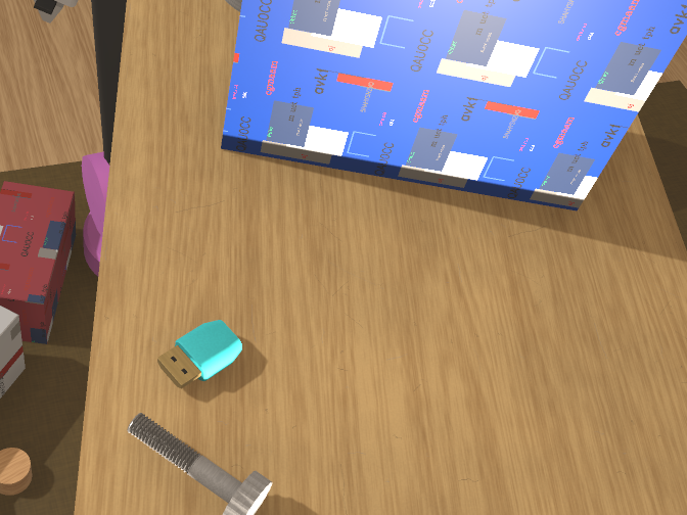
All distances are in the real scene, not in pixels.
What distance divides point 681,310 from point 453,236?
0.105 meters

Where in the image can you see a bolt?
(203, 468)

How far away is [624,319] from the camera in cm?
40.0

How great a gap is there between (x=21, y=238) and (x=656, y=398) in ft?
2.157

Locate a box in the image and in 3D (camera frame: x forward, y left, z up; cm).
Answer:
(27, 255), at (86.6, 28.9, 0.1)

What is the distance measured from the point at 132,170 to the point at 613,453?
0.224 m

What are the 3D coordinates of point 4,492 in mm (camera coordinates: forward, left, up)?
(798, 286, -198)

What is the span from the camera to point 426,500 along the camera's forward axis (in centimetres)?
33.2

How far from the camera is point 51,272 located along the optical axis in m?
0.861

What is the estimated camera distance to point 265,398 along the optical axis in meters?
0.343

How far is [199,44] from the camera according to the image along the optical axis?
1.474 ft

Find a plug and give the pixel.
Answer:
[200, 354]

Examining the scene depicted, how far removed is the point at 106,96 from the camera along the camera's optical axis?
0.809 m

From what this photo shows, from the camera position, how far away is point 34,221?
0.890 meters

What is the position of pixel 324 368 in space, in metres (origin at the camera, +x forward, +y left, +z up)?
(0.356, 0.007, -0.042)

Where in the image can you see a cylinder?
(10, 471)

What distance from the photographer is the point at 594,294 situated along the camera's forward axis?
405mm

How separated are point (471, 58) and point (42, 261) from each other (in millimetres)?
602
